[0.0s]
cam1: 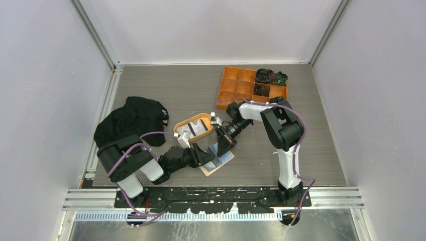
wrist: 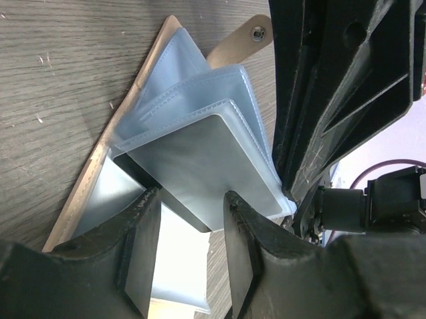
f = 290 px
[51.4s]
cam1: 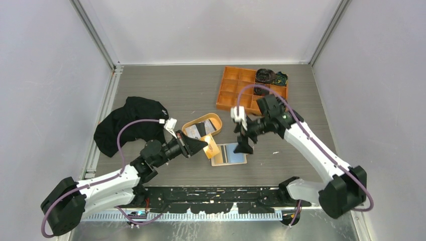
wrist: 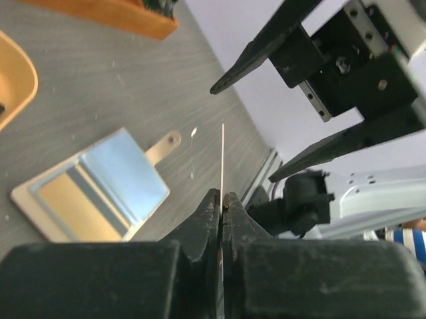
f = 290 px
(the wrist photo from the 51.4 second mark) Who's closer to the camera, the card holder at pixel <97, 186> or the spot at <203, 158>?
The card holder at pixel <97, 186>.
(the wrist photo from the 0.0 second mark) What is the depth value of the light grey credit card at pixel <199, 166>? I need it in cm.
13.7 cm.
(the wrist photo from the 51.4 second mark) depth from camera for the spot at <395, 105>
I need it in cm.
20.8 cm.
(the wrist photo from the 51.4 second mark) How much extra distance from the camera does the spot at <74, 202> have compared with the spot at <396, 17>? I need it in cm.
8.9 cm.
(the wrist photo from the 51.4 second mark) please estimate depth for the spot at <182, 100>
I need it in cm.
50.8 cm.
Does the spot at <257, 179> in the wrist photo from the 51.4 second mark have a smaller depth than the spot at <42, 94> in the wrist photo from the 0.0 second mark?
No.
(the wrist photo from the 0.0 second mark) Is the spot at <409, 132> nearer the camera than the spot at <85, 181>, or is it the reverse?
The spot at <85, 181>.
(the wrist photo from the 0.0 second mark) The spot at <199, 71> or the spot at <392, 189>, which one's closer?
The spot at <199, 71>.
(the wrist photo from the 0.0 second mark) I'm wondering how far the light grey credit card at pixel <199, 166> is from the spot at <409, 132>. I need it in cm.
64.1 cm.
